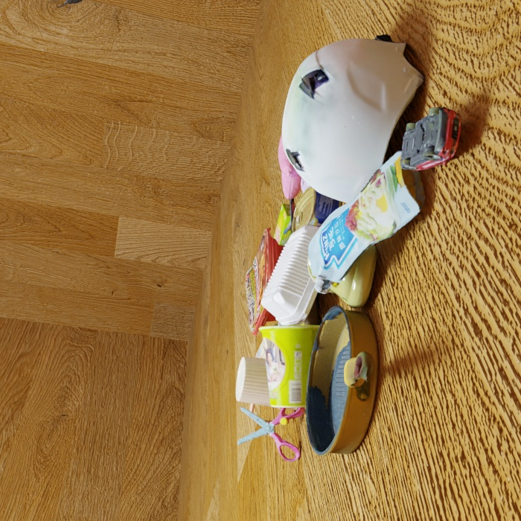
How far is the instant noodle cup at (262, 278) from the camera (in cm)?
138.3
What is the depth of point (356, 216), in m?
0.811
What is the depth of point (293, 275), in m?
1.080
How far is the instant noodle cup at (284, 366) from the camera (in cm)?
105.0
